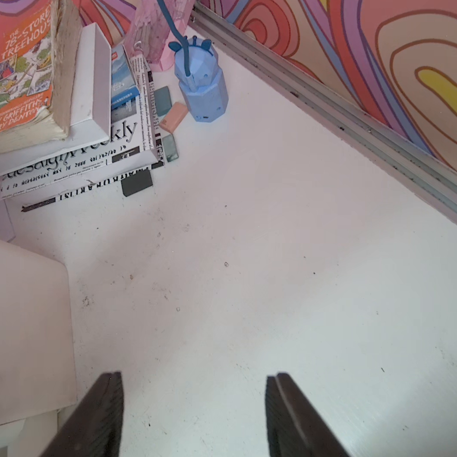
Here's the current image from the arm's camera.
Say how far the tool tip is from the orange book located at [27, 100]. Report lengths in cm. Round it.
39 centimetres
